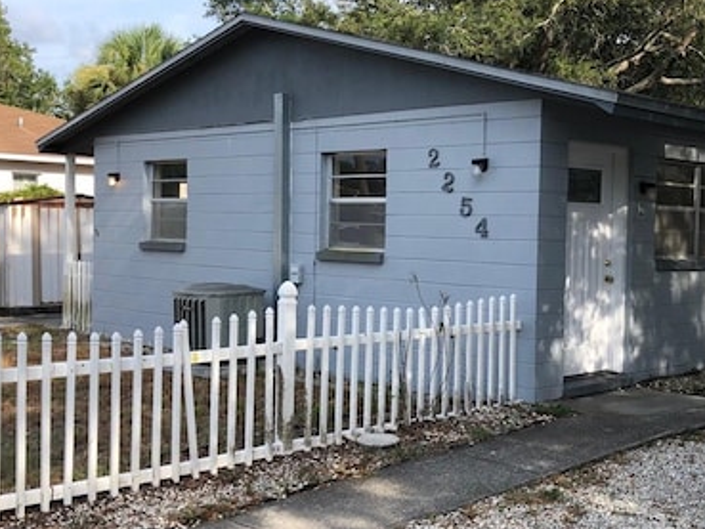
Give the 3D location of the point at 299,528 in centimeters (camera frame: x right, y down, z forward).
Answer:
(-29, 145, 519)

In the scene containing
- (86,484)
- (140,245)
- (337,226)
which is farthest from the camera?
(140,245)

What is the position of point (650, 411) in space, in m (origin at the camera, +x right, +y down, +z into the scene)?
(2.61, 1.30, 7.95)

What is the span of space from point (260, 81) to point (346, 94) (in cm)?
154

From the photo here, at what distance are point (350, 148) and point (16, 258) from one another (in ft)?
30.1

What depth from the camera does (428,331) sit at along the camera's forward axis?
24.4 feet

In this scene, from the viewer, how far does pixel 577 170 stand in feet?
28.7

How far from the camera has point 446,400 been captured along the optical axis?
7627 millimetres

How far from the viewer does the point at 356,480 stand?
19.9 ft

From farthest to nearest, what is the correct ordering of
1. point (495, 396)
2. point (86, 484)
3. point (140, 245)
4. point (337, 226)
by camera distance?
point (140, 245), point (337, 226), point (495, 396), point (86, 484)

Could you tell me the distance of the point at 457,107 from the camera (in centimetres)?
876

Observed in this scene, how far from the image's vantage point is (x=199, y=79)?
473 inches

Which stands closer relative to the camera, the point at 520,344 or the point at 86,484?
the point at 86,484

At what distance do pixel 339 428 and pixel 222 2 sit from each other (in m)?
22.7

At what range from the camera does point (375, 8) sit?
21.3 m

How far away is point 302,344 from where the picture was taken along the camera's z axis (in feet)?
21.6

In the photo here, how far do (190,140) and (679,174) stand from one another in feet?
20.1

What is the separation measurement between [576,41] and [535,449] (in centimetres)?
1586

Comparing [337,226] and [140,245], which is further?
[140,245]

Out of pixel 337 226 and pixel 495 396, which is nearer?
pixel 495 396

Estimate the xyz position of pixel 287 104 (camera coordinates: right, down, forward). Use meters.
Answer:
(-0.72, -1.81, 10.60)

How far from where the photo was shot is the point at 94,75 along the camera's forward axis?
2420 cm

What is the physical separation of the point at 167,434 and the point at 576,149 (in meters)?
4.46
